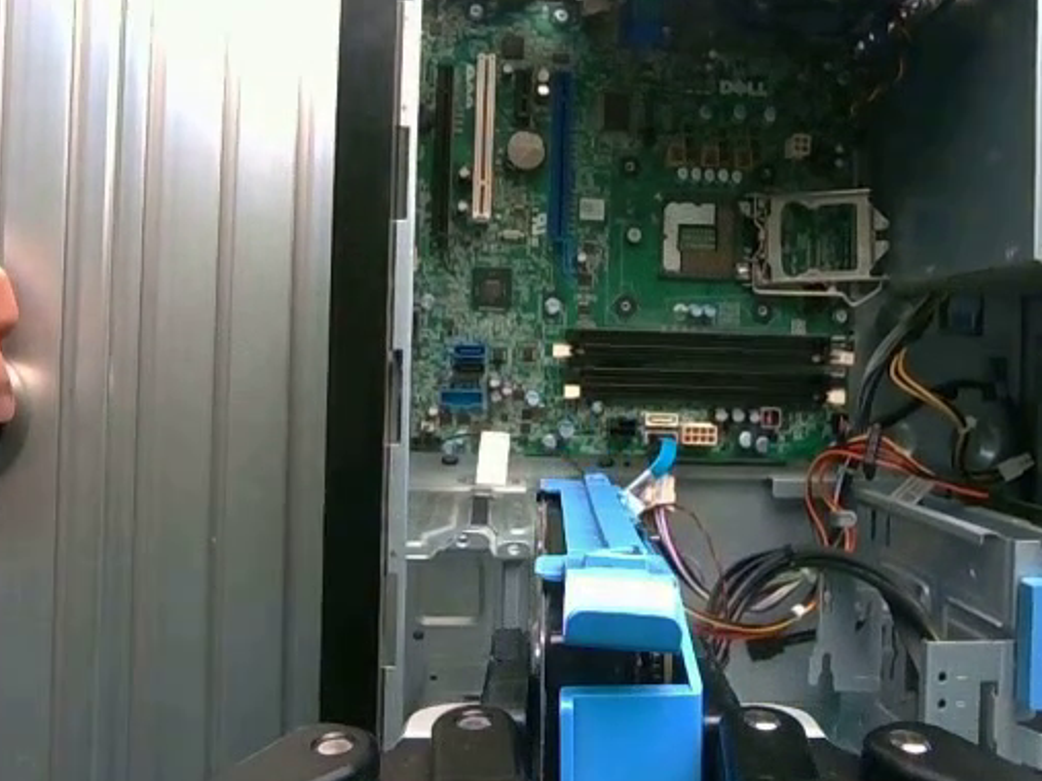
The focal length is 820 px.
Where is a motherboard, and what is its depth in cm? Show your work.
Location: (646, 237)
Endpoints: (639, 452), (654, 35)
Span in the image = sqrt((654 - 639)**2 + (452 - 35)**2) = 417 px
Actual span ~ 22.4 cm
Depth = focal length * actual span / span in the image = 820 * 22.4 / 417 = 44.0 cm
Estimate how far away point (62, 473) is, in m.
0.431
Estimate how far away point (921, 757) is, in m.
0.101
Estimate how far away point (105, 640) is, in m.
0.431
